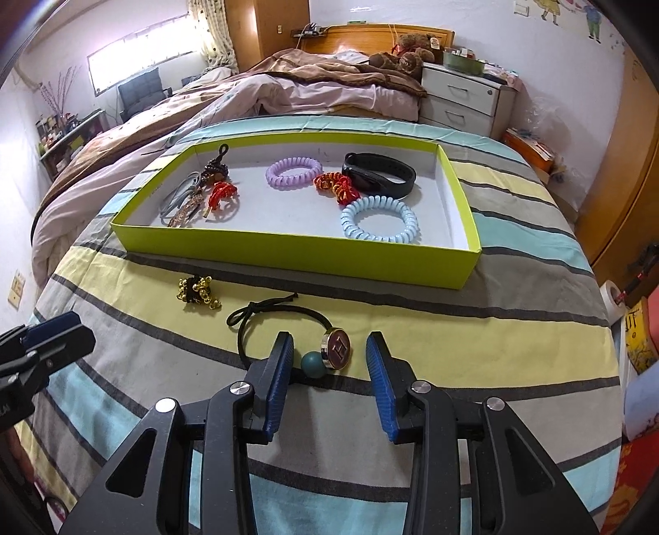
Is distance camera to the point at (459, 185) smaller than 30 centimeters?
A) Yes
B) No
A) Yes

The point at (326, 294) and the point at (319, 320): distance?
1.8 centimeters

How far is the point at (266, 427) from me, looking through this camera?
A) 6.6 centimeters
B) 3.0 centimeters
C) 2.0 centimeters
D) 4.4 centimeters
A) 6.6 centimeters

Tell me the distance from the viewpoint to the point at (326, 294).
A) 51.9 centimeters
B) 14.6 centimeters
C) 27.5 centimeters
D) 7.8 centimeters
B) 14.6 centimeters

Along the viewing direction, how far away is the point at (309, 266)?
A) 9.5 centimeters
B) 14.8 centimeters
B) 14.8 centimeters

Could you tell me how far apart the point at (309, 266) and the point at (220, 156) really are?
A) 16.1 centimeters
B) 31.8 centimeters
A) 16.1 centimeters

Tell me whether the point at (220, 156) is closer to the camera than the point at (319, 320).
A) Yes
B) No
B) No

